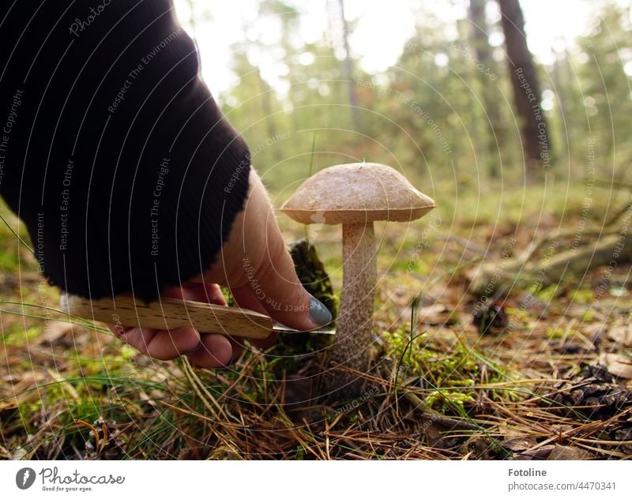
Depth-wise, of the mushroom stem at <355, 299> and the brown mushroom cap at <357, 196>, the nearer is the brown mushroom cap.
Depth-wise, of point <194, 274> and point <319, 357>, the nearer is point <194, 274>.
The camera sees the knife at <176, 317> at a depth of 0.311 metres.
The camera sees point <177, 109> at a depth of 0.282 metres.
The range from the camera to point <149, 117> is 0.280 metres.
